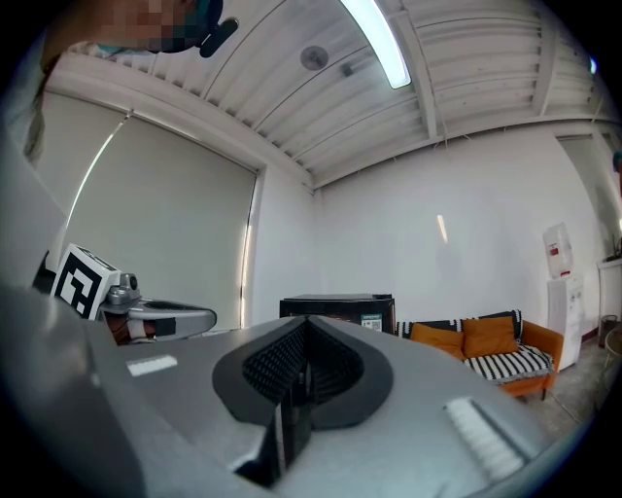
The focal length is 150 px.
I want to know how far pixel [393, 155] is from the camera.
roughly 1.63 metres

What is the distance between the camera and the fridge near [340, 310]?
roughly 0.45 metres

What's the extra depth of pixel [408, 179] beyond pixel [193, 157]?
roughly 0.35 metres

